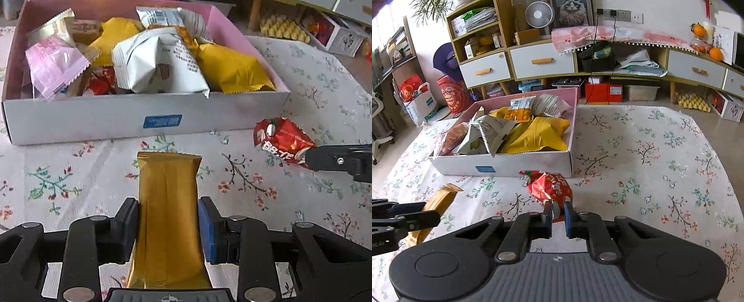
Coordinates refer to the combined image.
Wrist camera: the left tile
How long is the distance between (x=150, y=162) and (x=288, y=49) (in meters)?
0.394

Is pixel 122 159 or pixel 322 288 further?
pixel 122 159

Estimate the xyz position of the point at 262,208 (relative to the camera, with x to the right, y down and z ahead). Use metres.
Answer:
(0.061, 0.046, 0.238)

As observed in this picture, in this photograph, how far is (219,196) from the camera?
234 millimetres

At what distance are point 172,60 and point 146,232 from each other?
0.142 m

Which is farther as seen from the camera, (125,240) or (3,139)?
(3,139)

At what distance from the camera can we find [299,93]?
1.242 ft

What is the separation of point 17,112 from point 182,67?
127 mm

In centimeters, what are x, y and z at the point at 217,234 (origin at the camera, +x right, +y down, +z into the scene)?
(1.1, 2.9, 10.5)

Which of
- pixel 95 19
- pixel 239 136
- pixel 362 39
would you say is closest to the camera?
pixel 239 136

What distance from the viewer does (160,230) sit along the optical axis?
0.460ft

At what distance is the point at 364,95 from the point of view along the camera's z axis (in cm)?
44.0

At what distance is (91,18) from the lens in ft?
1.130

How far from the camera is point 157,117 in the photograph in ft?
0.796

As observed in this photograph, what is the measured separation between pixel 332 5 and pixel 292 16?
0.918 feet

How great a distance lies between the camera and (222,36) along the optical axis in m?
0.375

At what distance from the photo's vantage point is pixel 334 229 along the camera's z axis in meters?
0.241
